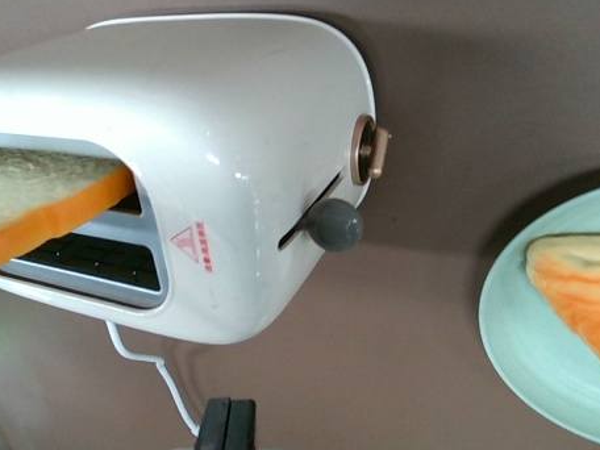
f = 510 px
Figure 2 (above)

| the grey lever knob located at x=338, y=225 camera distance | 8 inches |
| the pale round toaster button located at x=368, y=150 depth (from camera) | 11 inches |
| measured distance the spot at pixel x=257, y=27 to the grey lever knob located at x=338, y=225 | 5 inches |
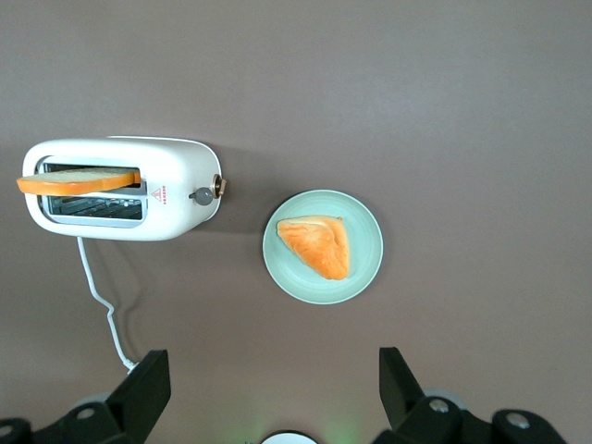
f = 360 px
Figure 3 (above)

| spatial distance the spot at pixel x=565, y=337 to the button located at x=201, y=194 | 26 inches |
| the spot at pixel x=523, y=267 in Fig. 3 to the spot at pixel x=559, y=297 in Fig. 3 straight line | 3 inches |
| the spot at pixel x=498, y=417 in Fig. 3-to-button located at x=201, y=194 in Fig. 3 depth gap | 15 inches |
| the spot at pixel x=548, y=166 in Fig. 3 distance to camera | 22 inches |
